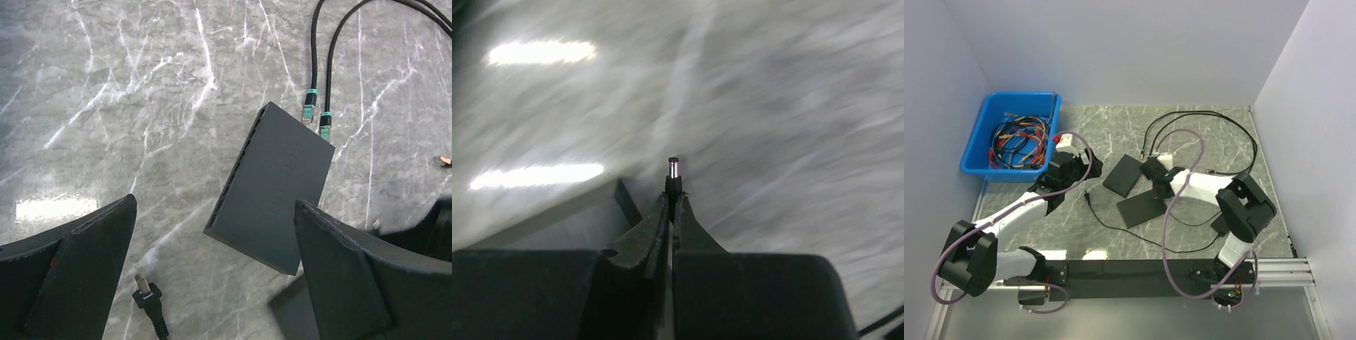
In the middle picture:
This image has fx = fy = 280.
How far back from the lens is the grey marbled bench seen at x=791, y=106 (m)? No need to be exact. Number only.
0.14
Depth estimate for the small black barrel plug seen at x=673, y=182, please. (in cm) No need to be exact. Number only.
14
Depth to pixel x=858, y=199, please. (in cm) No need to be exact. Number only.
17
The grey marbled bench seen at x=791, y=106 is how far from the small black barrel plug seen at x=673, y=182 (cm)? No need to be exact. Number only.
7
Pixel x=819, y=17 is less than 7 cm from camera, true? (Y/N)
N
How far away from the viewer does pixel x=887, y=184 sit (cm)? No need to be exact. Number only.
16
